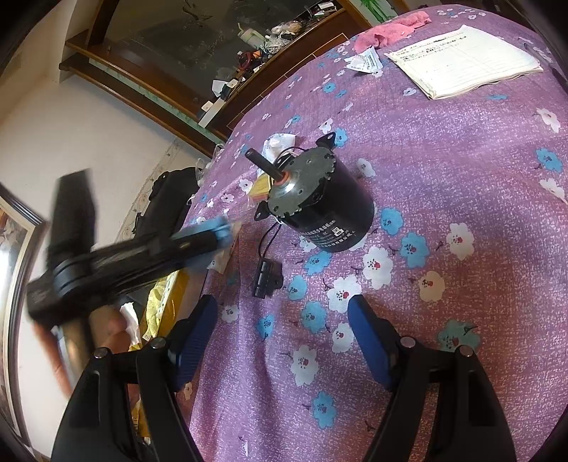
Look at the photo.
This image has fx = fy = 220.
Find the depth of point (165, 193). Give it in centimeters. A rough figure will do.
134 cm.
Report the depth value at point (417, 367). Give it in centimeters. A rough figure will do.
6 cm.
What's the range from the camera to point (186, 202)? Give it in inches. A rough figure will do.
54 in.
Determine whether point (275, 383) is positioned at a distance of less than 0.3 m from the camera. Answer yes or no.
Yes.
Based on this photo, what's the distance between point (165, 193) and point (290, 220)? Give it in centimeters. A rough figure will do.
149 cm.
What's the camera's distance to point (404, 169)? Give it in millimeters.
134 mm.
